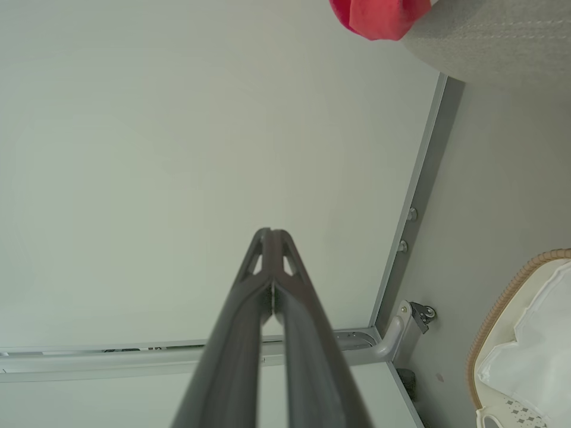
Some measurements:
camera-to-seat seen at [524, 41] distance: 18.0cm
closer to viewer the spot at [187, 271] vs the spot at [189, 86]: the spot at [189, 86]
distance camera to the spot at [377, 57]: 57.9cm
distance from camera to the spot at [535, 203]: 50.2cm
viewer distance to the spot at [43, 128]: 53.0cm
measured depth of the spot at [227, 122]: 59.5cm
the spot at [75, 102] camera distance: 52.2cm
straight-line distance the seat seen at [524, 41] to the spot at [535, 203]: 42.8cm
